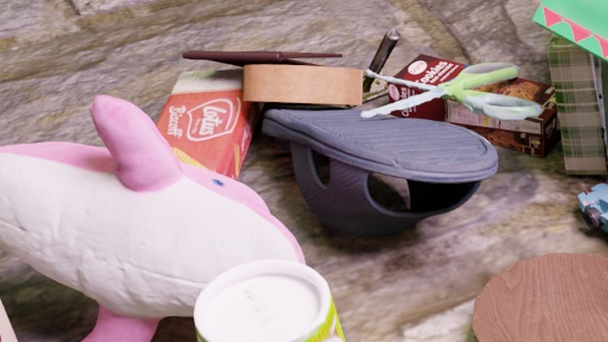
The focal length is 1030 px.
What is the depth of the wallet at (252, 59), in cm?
86.7
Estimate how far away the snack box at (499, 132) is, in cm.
82.2
